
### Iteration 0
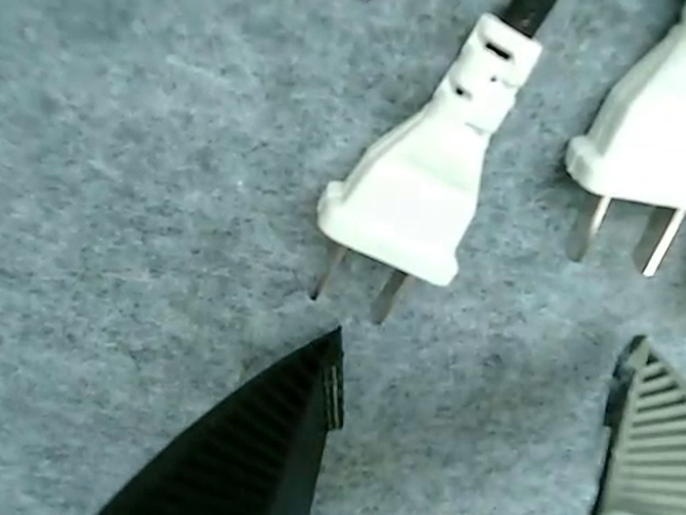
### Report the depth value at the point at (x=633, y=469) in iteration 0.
0.086 meters


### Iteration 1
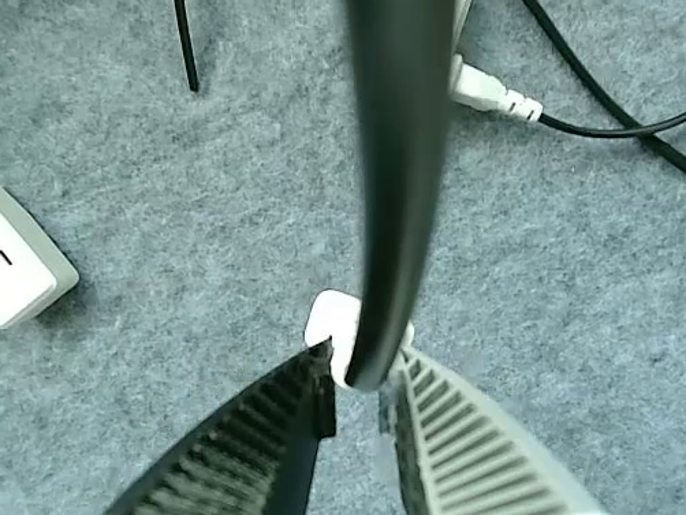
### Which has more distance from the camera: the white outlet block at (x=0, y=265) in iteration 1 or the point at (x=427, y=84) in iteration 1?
the white outlet block at (x=0, y=265) in iteration 1

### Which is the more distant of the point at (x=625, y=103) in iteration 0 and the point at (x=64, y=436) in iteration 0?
the point at (x=64, y=436) in iteration 0

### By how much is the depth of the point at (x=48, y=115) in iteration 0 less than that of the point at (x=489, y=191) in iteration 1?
0.137 meters

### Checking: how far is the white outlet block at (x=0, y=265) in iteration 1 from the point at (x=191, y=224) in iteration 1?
0.067 meters

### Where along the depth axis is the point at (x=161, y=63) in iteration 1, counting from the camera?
0.234 meters

